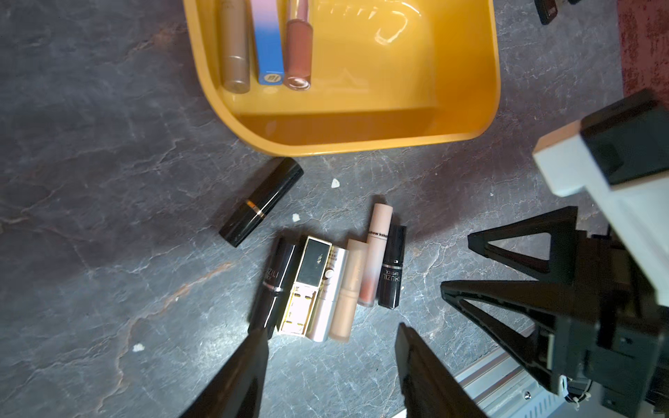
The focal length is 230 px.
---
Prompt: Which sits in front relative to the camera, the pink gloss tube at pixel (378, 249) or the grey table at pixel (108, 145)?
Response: the grey table

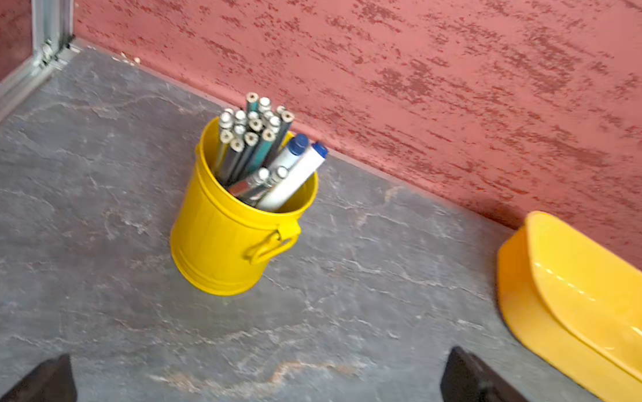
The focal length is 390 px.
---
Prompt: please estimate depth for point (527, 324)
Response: 464 mm

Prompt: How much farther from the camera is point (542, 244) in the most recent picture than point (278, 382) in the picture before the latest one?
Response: 351 mm

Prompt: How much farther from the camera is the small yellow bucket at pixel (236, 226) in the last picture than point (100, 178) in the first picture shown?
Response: 109 mm

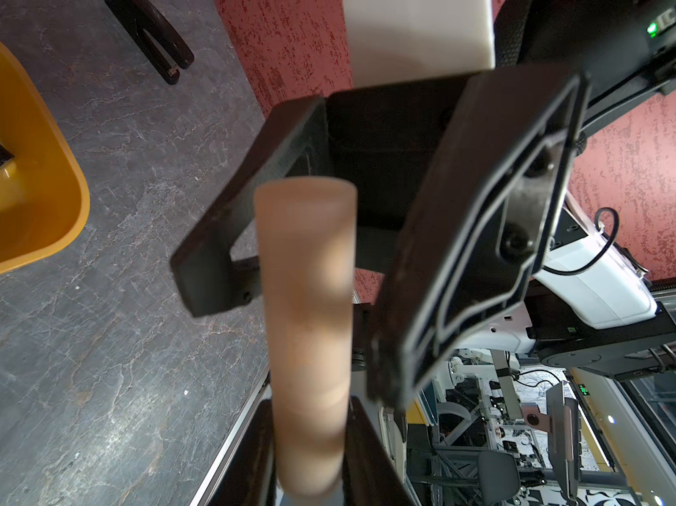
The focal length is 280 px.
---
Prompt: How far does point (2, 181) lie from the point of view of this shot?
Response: 199 mm

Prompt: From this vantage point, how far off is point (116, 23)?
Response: 329 mm

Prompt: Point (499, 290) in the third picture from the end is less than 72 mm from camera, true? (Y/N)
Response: N

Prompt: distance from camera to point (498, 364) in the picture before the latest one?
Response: 451 mm

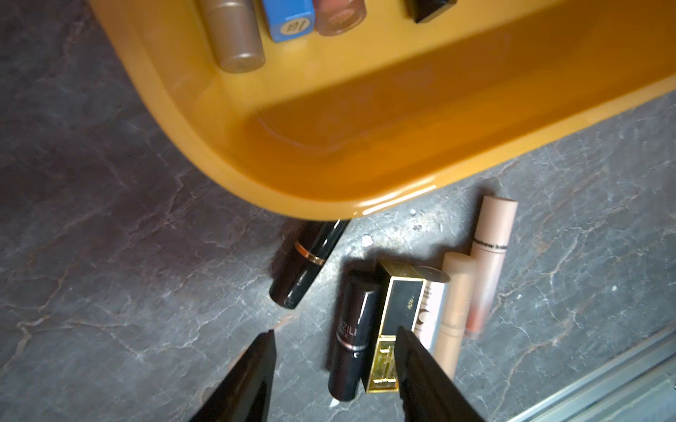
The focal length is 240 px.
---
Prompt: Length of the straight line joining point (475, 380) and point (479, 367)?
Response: 12 mm

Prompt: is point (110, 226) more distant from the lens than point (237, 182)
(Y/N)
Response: Y

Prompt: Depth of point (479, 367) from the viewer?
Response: 196 mm

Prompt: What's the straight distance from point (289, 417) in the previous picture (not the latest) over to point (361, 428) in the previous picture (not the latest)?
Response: 21 mm

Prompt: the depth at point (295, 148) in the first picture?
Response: 143 mm

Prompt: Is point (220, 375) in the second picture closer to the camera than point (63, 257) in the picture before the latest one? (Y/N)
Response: N

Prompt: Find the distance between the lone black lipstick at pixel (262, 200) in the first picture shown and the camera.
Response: 184 mm

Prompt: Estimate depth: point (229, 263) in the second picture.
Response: 302 mm

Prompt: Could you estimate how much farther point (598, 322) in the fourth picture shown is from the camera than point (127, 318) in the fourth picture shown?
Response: 83 mm

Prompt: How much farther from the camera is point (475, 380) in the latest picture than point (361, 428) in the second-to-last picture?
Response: 120 mm

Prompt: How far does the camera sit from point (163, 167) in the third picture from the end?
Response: 382 mm

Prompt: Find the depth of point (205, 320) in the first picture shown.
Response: 186 mm

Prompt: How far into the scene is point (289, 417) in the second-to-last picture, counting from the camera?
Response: 70 mm

